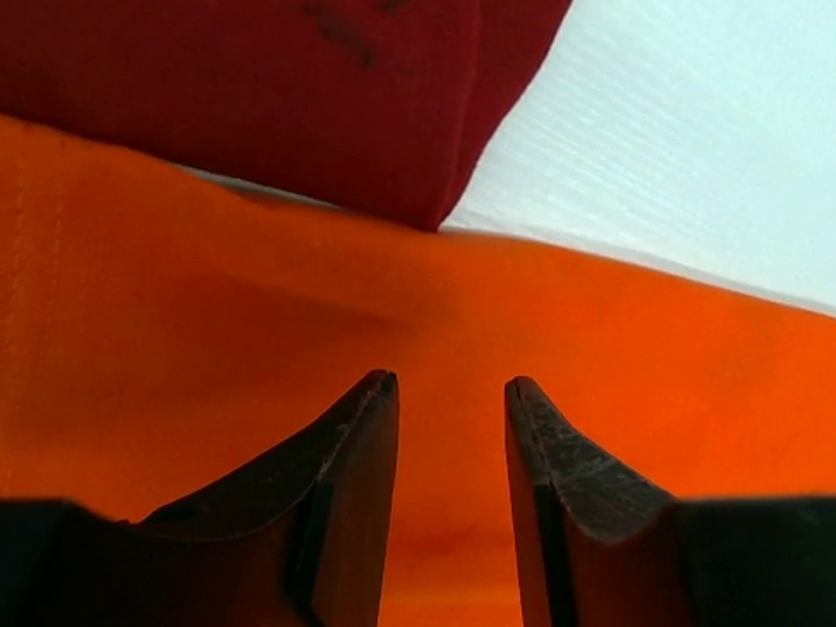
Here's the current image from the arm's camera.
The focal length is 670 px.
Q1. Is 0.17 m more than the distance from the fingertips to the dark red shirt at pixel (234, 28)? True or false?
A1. True

